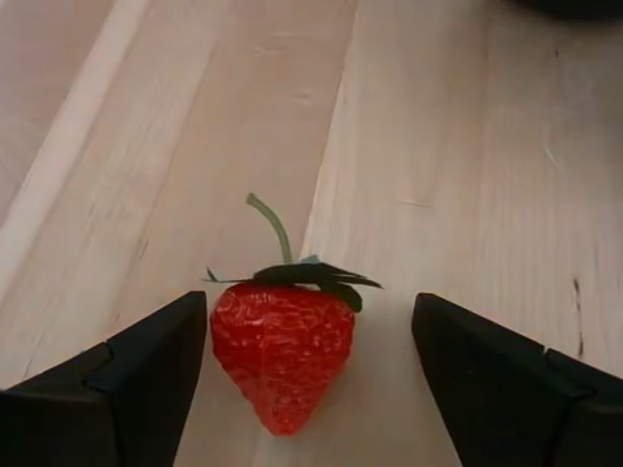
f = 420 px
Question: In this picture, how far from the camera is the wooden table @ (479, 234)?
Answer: Approx. 127 millimeters

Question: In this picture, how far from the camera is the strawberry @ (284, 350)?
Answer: Approx. 87 millimeters

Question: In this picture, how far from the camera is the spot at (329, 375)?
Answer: Approx. 93 millimeters

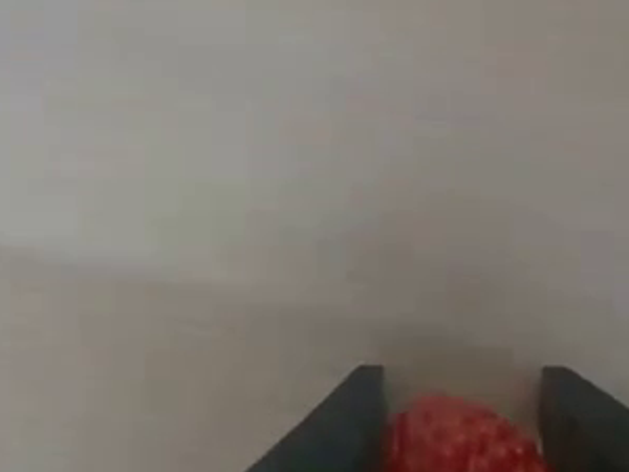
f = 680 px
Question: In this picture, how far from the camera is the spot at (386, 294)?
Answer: Approx. 116 millimeters

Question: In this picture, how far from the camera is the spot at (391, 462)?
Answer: Approx. 93 millimeters

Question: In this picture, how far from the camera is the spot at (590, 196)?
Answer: Approx. 112 millimeters

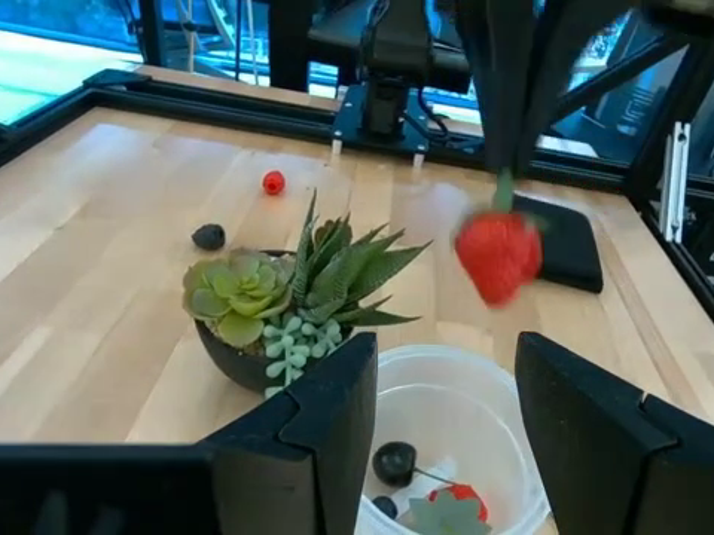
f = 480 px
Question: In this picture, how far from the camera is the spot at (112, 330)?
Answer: Approx. 361 millimeters

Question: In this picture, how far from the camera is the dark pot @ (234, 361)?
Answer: Approx. 298 millimeters

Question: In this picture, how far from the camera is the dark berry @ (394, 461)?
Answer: Approx. 273 millimeters

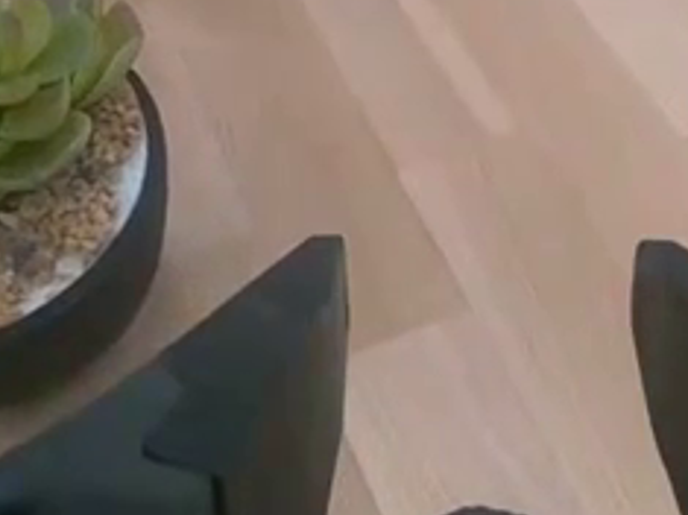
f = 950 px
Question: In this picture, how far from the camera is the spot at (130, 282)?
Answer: Approx. 227 millimeters

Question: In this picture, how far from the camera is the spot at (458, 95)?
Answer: Approx. 316 millimeters

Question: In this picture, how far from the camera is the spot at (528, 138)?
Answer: Approx. 306 millimeters

